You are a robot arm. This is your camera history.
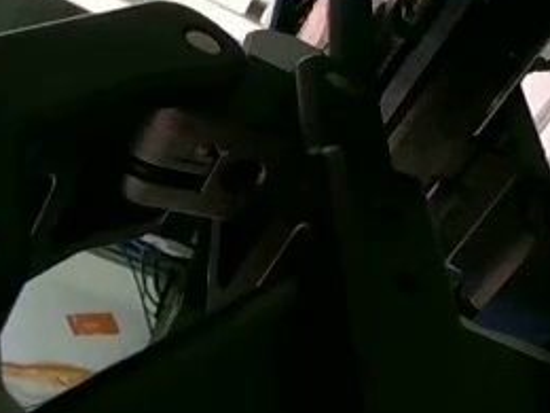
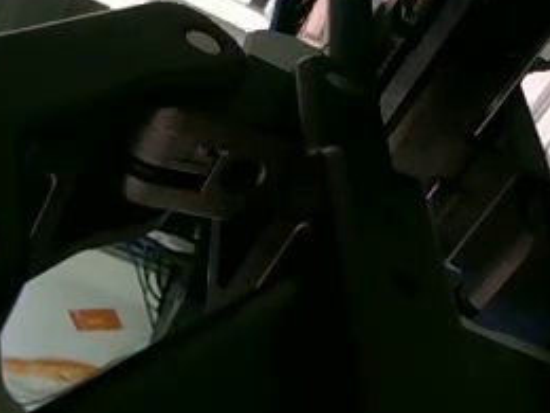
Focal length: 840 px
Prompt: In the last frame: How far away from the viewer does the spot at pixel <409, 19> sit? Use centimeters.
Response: 13.7 cm

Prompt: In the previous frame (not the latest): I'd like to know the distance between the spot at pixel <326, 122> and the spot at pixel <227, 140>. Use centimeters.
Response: 1.3 cm

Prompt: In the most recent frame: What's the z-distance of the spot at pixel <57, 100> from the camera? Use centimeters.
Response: 9.2 cm

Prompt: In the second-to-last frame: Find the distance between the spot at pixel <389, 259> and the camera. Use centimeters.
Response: 8.7 cm

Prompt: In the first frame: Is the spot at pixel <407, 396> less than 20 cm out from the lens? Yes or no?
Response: yes

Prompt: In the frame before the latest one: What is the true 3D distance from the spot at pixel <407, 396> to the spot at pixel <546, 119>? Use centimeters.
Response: 38.5 cm

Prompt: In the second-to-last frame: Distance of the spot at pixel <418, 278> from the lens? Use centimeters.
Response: 8.6 cm

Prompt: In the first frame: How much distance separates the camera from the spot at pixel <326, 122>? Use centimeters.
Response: 10.7 cm

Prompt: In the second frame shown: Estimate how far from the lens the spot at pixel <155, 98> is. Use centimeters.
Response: 10.2 cm

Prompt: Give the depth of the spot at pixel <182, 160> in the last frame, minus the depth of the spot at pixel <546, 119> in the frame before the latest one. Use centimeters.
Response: -31.9 cm

